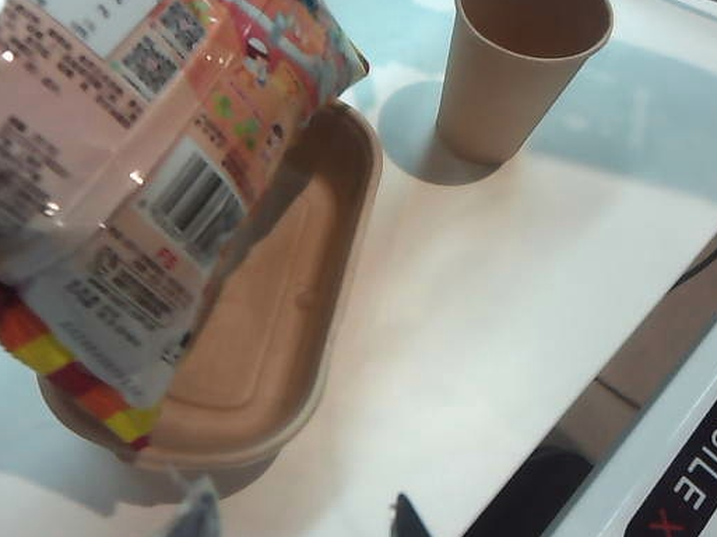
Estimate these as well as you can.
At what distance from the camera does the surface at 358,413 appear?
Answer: 30 cm.
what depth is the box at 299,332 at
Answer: 31 cm.
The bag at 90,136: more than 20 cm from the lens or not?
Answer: Nope.
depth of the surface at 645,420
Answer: 31 cm.
